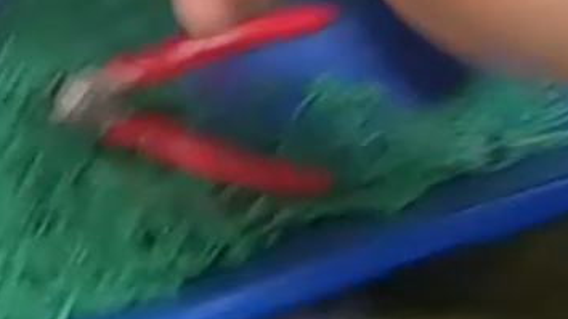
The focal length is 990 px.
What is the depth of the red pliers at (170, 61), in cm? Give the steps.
Edge pixels: (53, 118), (337, 12)
Actual size across the line of sight ≈ 12.3 cm
Size in pixels = sqrt((337 - 53)^2 + (118 - 12)^2) = 303 px
Depth = focal length * actual size / size in pixels = 990 * 12.3 / 303 = 40.2 cm
